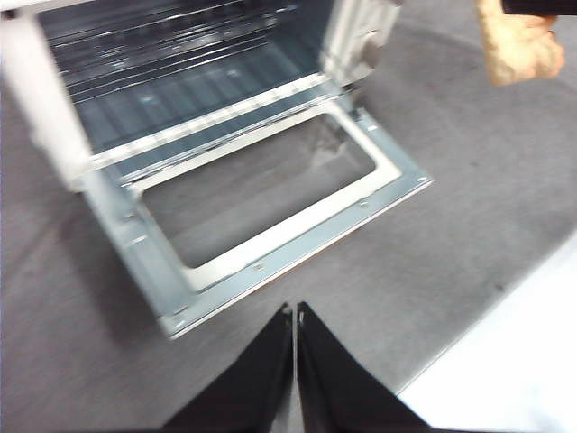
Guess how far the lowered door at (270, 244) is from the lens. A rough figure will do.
Approx. 35 centimetres.

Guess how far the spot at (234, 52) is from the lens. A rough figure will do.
Approx. 44 centimetres.

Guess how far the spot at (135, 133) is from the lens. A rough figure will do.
Approx. 36 centimetres.

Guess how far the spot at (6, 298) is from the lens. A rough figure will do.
Approx. 33 centimetres.

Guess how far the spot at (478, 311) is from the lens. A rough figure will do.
Approx. 40 centimetres.

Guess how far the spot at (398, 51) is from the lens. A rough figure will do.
Approx. 59 centimetres.

